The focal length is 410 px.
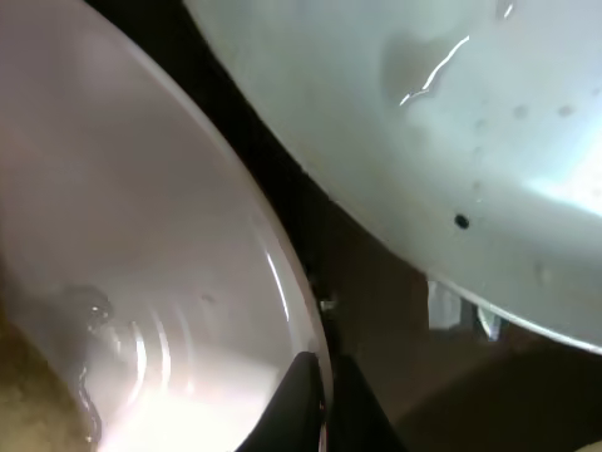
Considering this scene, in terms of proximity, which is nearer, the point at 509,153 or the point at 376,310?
the point at 509,153

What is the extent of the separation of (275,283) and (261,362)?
0.023m

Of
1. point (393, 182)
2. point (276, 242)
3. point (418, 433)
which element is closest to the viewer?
point (393, 182)

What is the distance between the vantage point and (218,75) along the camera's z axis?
81 mm

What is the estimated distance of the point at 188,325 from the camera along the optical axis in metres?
0.103

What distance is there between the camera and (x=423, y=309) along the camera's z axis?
9.4 centimetres

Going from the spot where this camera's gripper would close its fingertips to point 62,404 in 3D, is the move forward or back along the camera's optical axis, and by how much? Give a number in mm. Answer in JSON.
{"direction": "forward", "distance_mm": 25}

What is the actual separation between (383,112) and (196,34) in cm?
4.0

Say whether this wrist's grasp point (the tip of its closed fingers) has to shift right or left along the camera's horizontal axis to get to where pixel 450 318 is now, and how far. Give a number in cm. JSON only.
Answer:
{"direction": "right", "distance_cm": 3.0}

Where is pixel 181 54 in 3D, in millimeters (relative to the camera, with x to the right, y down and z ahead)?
(-23, -33, 80)

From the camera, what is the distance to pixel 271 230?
0.086m

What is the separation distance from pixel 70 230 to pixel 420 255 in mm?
81

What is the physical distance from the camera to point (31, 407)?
116 mm

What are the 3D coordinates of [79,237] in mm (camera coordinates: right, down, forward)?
(-52, 3, 99)

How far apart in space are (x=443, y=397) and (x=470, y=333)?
0.068 ft

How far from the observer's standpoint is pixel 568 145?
6.7cm

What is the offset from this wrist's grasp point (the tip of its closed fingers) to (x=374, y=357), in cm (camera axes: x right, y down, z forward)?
(1.3, -0.1, 0.7)

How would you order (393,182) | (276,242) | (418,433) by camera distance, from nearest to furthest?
(393,182) → (276,242) → (418,433)

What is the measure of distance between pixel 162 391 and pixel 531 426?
0.096 meters

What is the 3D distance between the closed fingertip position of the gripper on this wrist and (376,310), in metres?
0.019

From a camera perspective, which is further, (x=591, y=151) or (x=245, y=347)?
(x=245, y=347)

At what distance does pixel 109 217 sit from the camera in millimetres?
95

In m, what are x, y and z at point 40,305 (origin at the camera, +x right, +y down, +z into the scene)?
(-0.068, 0.021, 0.110)

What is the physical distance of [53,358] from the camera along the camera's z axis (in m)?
0.117

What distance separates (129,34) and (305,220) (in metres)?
0.050

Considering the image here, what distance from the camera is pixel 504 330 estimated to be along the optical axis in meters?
0.091
